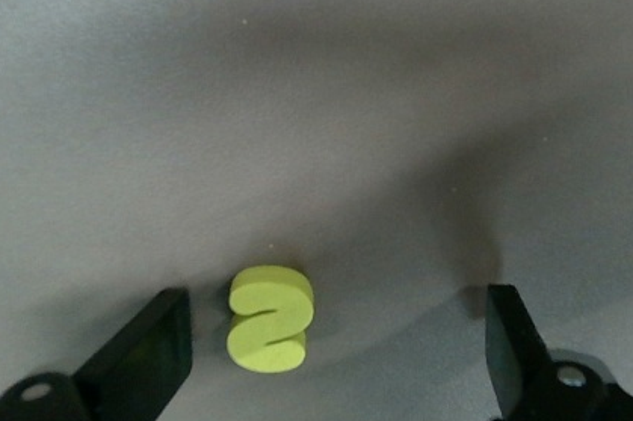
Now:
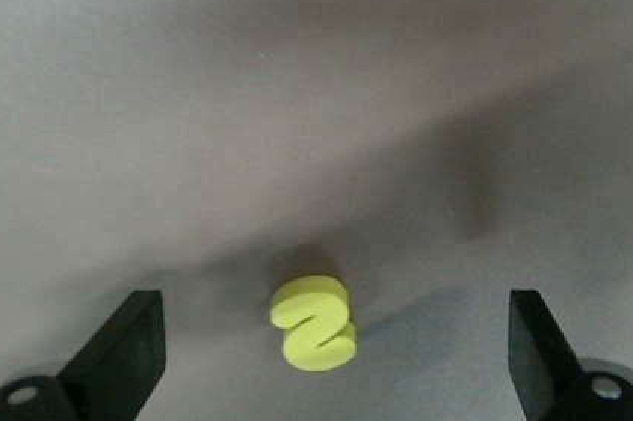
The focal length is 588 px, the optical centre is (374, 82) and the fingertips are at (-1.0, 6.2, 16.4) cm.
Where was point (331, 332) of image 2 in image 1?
[288, 333]
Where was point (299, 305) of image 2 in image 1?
[263, 294]
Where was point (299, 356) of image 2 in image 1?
[242, 351]
